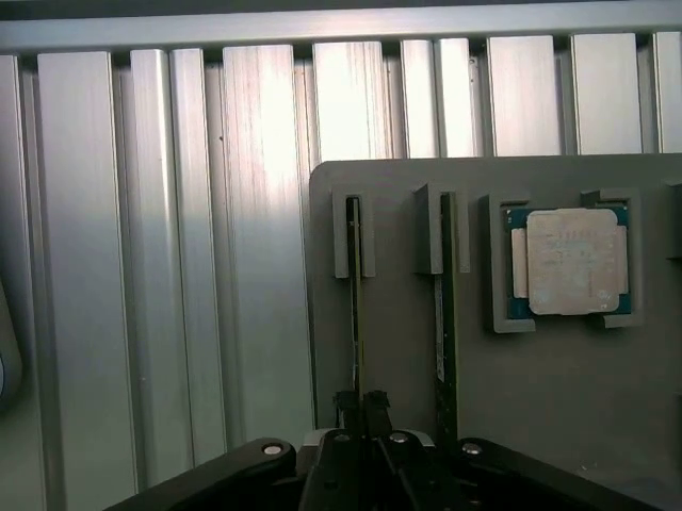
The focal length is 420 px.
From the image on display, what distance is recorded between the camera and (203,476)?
0.088 meters

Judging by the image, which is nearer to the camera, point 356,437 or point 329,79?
point 356,437

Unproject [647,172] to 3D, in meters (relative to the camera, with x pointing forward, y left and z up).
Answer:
(0.182, -0.135, 0.039)

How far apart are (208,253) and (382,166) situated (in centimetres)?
8.4

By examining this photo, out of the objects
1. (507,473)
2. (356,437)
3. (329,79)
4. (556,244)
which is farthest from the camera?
(329,79)

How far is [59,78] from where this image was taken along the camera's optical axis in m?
0.180

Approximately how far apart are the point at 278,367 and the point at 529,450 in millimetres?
114

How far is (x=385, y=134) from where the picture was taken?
0.613 feet

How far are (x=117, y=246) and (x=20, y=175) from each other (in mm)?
52

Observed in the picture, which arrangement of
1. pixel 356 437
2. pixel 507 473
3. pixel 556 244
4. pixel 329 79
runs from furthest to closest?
pixel 329 79
pixel 556 244
pixel 356 437
pixel 507 473

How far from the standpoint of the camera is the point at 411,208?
6.99 inches

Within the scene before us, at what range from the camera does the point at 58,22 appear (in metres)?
0.180

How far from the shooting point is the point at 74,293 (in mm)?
180

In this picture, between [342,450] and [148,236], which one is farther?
[148,236]

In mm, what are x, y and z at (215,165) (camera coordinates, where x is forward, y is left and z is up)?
(185, 55, 42)

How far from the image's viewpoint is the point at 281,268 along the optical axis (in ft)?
0.601

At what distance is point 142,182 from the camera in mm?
182

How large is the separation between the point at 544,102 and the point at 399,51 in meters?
0.070

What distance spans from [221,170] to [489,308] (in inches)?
5.09

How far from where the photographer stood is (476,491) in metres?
0.096

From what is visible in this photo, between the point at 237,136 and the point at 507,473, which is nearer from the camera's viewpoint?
the point at 507,473

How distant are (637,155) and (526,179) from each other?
2.06 inches

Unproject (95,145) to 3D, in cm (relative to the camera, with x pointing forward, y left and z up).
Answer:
(18.1, 10.7, 5.0)
